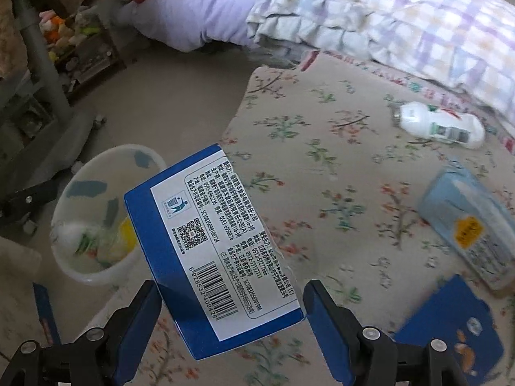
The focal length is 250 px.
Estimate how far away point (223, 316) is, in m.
0.102
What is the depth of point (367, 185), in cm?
19.3
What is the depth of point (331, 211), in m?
0.190
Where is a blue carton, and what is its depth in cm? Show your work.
Pixel: (228, 294)
Edge pixels: (154, 280), (265, 229)
Span in pixels = sqrt((265 - 154)**2 + (280 - 229)**2) = 122 px
Actual span ~ 5.5 cm
Depth = focal length * actual span / span in pixels = 250 * 5.5 / 122 = 11.3 cm
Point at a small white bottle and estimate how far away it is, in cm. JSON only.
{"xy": [427, 121], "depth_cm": 17.6}
